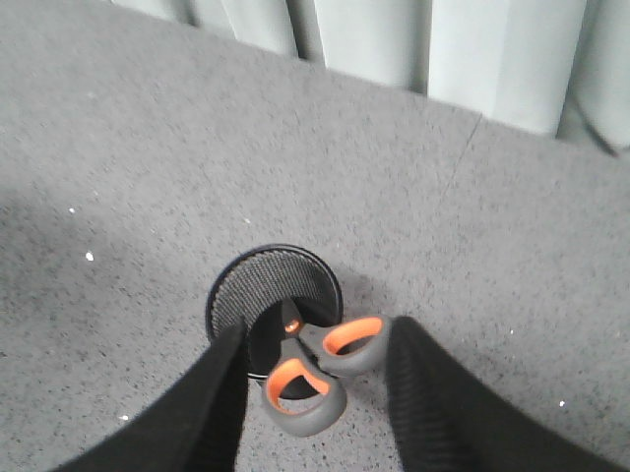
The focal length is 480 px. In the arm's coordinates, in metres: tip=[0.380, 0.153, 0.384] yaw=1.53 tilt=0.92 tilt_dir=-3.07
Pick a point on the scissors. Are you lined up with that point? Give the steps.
Scissors: at (311, 356)
Where the gripper would land if lowered vertically: (376, 466)
Error right in the image ~ -0.026 m
Error up in the image ~ 0.044 m
Image right, in the arm's axes = (cos(yaw), sin(yaw)) = (cos(1.53), sin(1.53)) = (0.041, 0.999)
Image up, in the arm's axes = (-sin(yaw), cos(yaw)) = (-0.999, 0.041)
Move = error right * image right + error up * image up = -0.026 * (0.041, 0.999) + 0.044 * (-0.999, 0.041) = (-0.045, -0.024) m
Target = tip + move = (0.380, 0.153) + (-0.045, -0.024) = (0.335, 0.129) m
Distance to move = sqrt((-0.045)**2 + (-0.024)**2) = 0.051 m
Lined up (within 0.02 m)? 0.051 >= 0.02, so no
